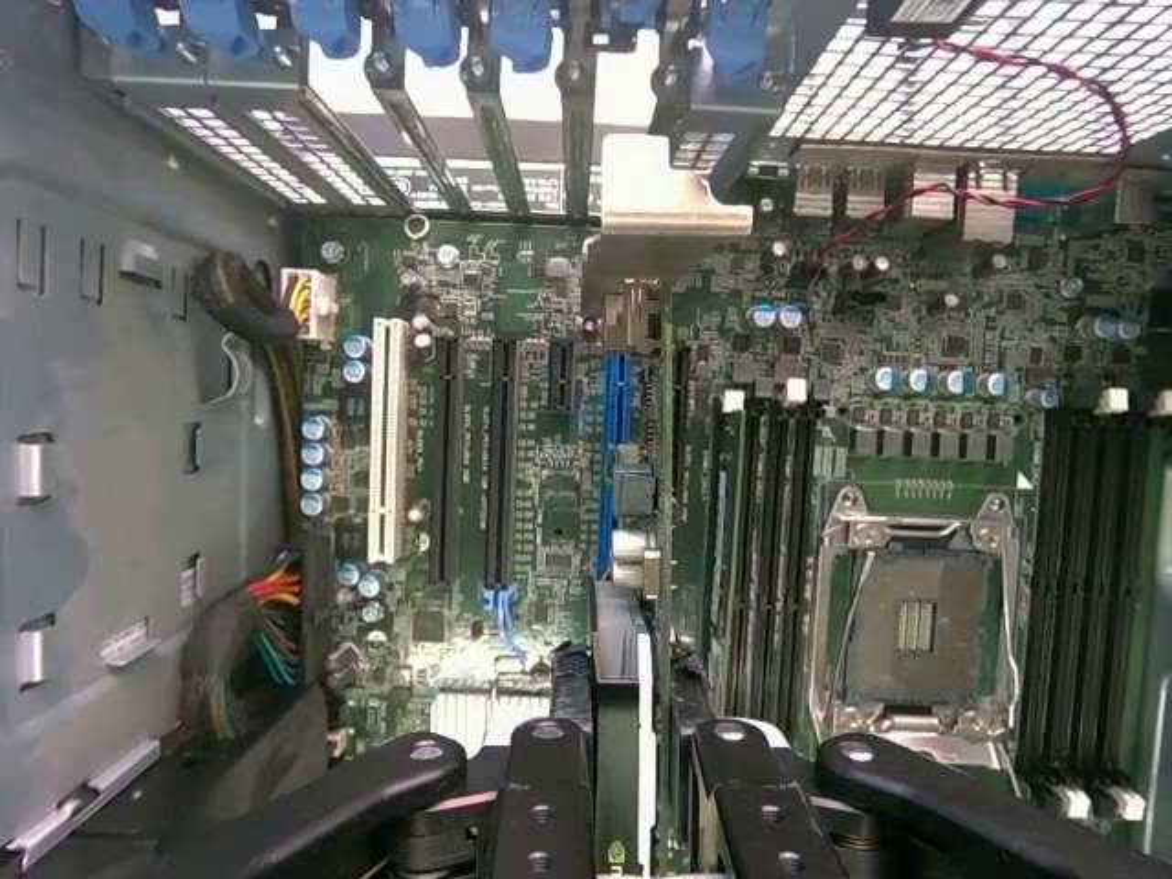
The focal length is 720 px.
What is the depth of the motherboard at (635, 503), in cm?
26.7
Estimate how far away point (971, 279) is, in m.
0.263
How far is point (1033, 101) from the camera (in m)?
0.187
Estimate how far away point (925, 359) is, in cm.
26.4
